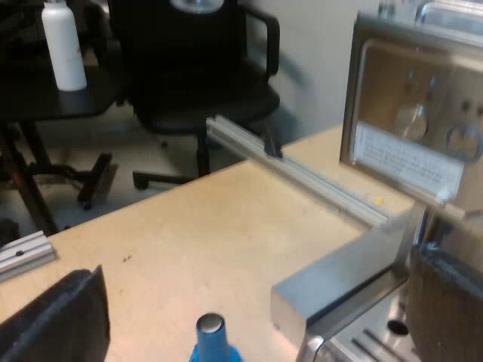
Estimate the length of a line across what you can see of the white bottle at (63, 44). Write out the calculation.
Real size ≈ 7.1 cm
Opposite edges: (48, 48), (78, 42)
Size in the image = √((78 - 48)² + (48 - 42)²) = 31 px
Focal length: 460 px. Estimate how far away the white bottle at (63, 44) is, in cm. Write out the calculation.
Depth = focal length × real size / size in the image = 460 × 7.1 / 31 = 105.4 cm
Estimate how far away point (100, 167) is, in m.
2.00
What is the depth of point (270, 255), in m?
0.56
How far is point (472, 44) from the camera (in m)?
0.21
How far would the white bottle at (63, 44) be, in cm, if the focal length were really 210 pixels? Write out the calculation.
Depth = focal length × real size / size in the image = 210 × 7.1 / 31 = 48.1 cm
